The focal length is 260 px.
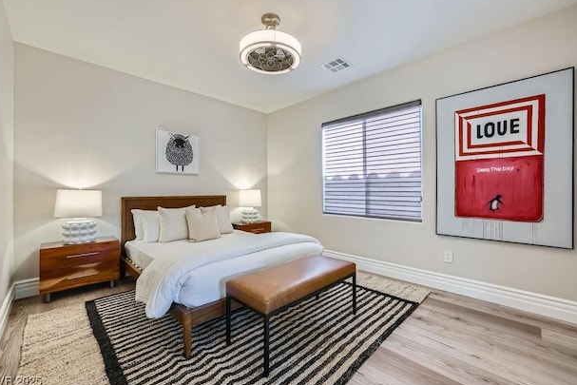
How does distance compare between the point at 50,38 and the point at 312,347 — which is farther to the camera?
the point at 50,38

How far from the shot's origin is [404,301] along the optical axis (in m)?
2.63

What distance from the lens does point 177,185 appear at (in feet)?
12.9

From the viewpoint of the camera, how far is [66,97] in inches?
118

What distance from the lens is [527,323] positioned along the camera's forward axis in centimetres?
218

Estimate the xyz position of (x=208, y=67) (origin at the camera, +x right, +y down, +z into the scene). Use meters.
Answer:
(-1.00, -1.57, 3.23)

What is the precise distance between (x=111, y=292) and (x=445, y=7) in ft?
14.3

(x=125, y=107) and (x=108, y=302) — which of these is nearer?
(x=108, y=302)

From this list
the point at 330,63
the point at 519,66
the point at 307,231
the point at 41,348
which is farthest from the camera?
the point at 307,231

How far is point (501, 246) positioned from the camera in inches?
99.1

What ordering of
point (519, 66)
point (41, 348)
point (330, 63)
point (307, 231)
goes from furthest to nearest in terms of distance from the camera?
point (307, 231), point (330, 63), point (519, 66), point (41, 348)

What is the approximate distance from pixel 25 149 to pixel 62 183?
0.47 meters

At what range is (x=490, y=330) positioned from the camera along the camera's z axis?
6.87ft

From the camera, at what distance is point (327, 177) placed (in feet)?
13.6

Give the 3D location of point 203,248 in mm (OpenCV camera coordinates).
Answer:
(-827, 549, 2536)

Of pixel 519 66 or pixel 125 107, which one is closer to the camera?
pixel 519 66

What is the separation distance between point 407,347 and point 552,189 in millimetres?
1887

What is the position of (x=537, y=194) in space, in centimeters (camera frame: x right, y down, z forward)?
(225, 2, 229)

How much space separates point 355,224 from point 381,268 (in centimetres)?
69

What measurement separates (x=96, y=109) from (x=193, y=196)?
1.63m

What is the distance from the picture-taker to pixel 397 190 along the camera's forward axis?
130 inches

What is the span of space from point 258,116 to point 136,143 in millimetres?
2237

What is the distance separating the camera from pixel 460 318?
7.48 feet
